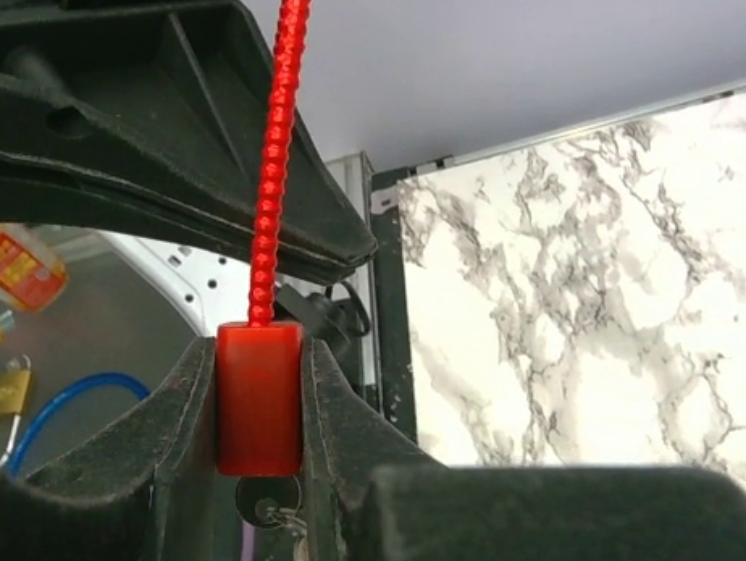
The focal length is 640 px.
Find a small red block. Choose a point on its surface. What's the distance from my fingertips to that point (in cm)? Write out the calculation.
Where the fingertips would meet: at (265, 354), depth ≈ 14.9 cm
Small red block: at (257, 356), depth ≈ 12.7 cm
Ahead = object depth - fingertip depth = 12.7 - 14.9 = -2.2 cm
Right of the fingertips ≈ -0.1 cm
Down from the fingertips ≈ -0.2 cm
Distance = √(ahead² + right² + down²) = √((-2.2)² + (-0.1)² + (-0.2)²) = 2.2 cm
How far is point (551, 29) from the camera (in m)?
0.574
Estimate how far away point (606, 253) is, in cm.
52.2
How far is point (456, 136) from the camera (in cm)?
67.9
